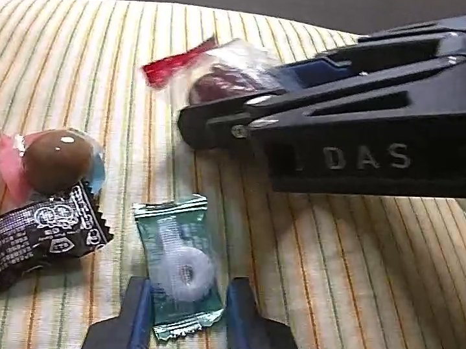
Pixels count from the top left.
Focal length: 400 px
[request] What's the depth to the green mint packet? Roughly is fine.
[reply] 127mm
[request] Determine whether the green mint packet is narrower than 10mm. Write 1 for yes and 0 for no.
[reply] 0
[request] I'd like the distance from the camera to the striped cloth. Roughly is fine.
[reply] 141mm
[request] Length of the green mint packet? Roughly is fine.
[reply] 42mm
